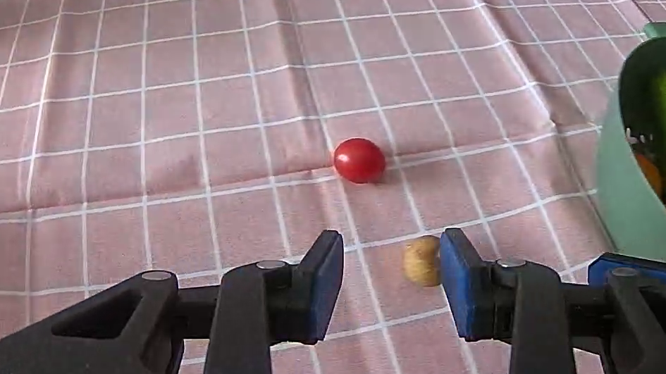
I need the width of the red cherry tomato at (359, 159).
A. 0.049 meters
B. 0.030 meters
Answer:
B
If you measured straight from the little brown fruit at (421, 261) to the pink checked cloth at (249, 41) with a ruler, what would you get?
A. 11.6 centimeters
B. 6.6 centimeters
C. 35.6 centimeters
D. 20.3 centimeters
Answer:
D
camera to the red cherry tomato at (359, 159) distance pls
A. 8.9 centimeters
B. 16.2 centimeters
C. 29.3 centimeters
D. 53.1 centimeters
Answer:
C
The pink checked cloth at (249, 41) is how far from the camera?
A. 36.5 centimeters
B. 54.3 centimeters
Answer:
A
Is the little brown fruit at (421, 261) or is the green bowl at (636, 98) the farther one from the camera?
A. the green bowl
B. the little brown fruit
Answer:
A
